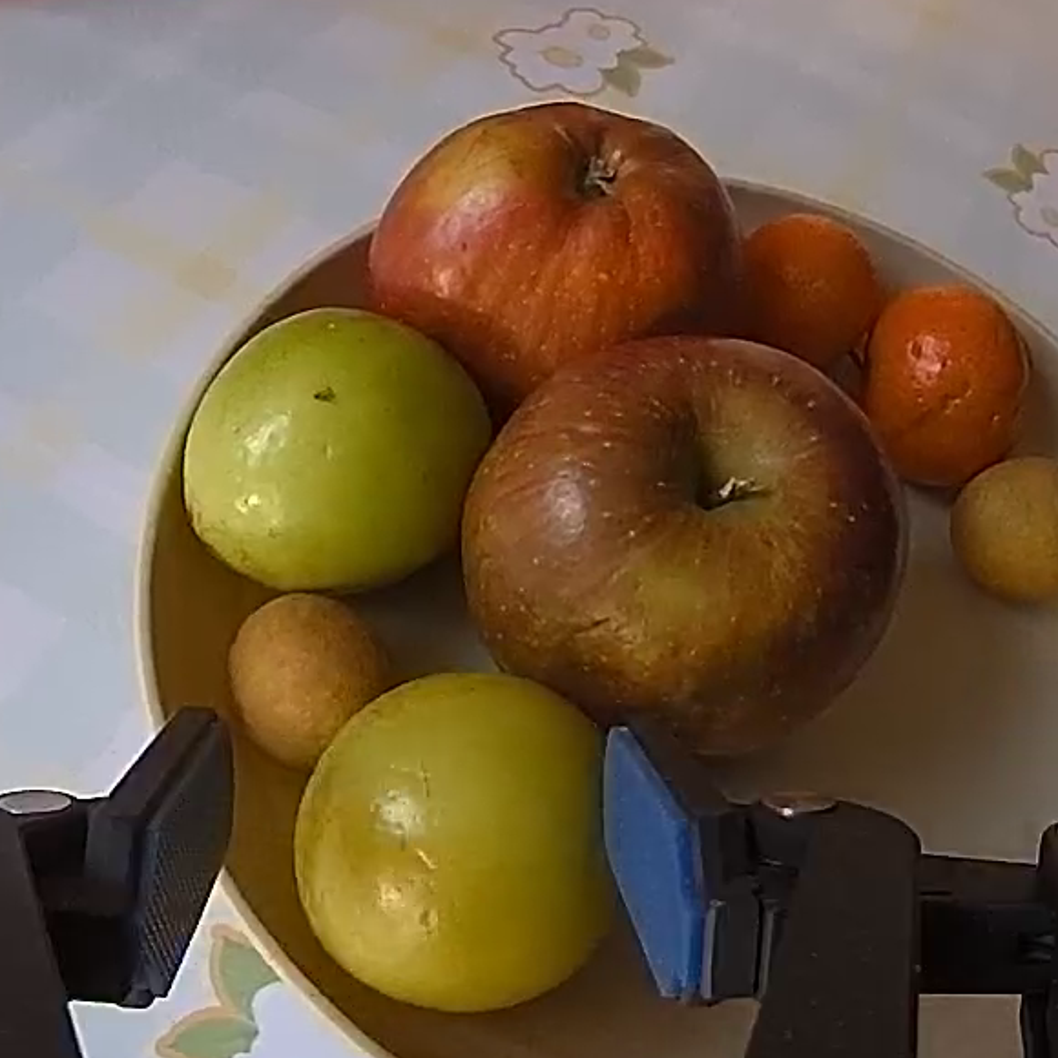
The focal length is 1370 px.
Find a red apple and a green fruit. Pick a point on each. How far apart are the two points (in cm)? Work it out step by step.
Red apple: pixel (686, 522), depth ≈ 18.0 cm
Green fruit: pixel (331, 447), depth ≈ 20.2 cm
Offset in the image plane ≈ 5.0 cm
Depth offset = 20.2 − 18.0 = 2.2 cm
Total distance = √(offset in the image plane² + depth offset²) = √(5.0² + 2.2²) = 5.5 cm
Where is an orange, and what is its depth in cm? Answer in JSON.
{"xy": [940, 365], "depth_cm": 23.9}
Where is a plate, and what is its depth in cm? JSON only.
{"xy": [980, 728], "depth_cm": 22.9}
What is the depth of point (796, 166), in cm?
32.9
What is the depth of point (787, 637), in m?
0.178
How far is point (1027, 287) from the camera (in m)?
0.312
